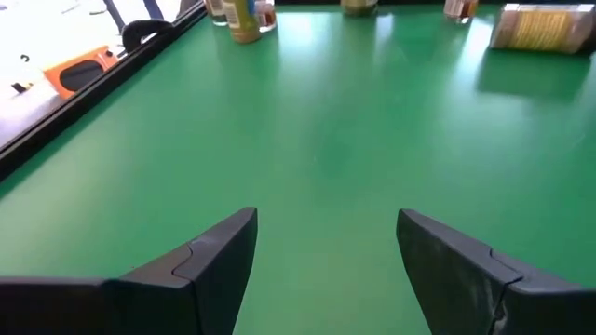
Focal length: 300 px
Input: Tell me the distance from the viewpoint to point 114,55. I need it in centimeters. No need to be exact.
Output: The depth is 211 cm.
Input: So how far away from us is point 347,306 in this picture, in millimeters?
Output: About 180 mm from the camera.
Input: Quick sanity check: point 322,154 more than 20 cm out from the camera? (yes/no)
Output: yes
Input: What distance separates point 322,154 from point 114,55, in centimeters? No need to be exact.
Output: They're about 241 cm apart.
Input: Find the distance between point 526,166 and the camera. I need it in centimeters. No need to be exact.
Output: 24 cm.
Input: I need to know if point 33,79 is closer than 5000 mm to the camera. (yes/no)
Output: yes
